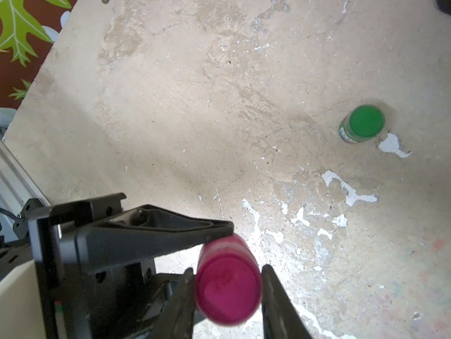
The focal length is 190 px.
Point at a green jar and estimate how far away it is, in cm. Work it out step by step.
Position in the image: (363, 124)
Edge pixels: (351, 112), (373, 137)
Apparent span = √((373 − 351)² + (137 − 112)²) = 33 px
Physical span ≈ 3.2 cm
Distance = focal length × physical span / apparent span = 190 × 3.2 / 33 = 18.4 cm
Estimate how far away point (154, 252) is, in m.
0.104
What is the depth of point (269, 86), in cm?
25.7
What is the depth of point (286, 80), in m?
0.252
